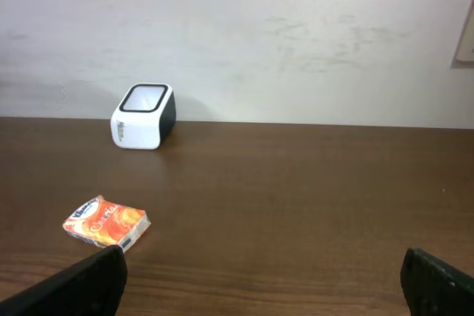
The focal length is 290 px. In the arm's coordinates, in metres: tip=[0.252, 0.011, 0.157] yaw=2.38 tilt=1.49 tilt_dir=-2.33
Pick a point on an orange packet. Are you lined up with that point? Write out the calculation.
Orange packet: pixel (105, 223)
Spot straight below the gripper: below the picture
Gap right in the picture ≈ -0.174 m
Gap up in the picture ≈ 0.168 m
Picture right, in the arm's axes = (cos(yaw), sin(yaw)) = (cos(2.38), sin(2.38)) = (-0.724, 0.690)
Picture up, in the arm's axes = (-sin(yaw), cos(yaw)) = (-0.690, -0.724)
Move = gap right × picture right + gap up × picture up = -0.174 × (-0.724, 0.690) + 0.168 × (-0.690, -0.724) = (0.010, -0.242) m
New position = tip + move = (0.252, 0.011) + (0.010, -0.242) = (0.262, -0.231) m
Length of the move = √(0.010² + (-0.242)²) = 0.242 m
Lined up (within 0.02 m)? 0.242 ≥ 0.02, so no
